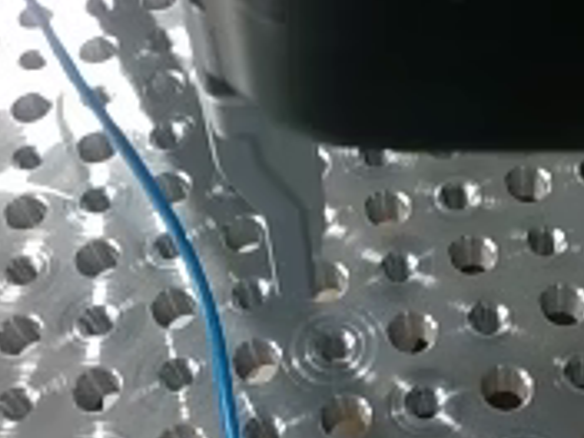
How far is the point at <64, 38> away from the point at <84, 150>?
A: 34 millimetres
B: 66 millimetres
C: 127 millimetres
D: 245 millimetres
A: 34 millimetres
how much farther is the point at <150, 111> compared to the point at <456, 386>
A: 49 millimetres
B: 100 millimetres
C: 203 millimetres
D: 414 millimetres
A: 49 millimetres
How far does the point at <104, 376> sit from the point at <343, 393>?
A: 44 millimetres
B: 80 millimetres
A: 44 millimetres
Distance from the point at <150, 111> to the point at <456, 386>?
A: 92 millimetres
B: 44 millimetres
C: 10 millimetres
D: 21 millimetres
A: 92 millimetres
